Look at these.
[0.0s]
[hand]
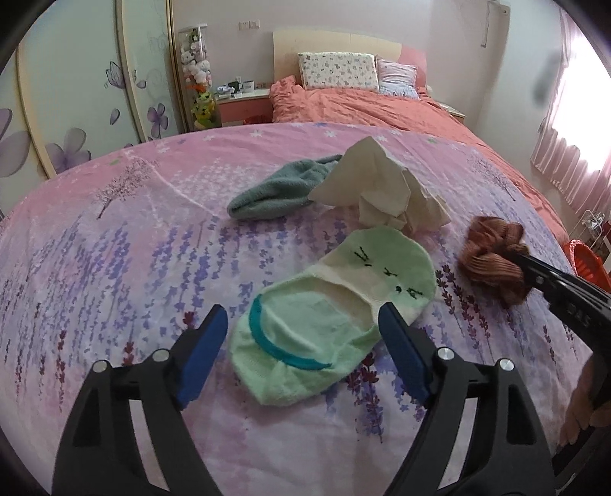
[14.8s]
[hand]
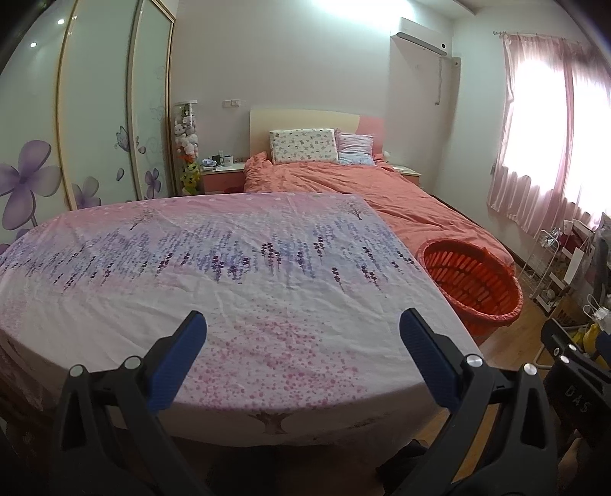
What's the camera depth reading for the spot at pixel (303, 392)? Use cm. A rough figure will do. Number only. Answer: 20
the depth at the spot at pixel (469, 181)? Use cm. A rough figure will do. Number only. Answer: 232
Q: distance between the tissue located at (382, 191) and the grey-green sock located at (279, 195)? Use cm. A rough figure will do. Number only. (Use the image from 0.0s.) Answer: 8
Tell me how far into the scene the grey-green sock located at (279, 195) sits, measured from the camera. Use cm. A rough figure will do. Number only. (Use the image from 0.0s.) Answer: 18
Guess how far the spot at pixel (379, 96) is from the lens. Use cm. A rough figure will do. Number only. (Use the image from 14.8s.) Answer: 218
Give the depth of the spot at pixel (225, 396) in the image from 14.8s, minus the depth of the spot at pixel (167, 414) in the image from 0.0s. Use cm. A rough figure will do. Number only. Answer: 14
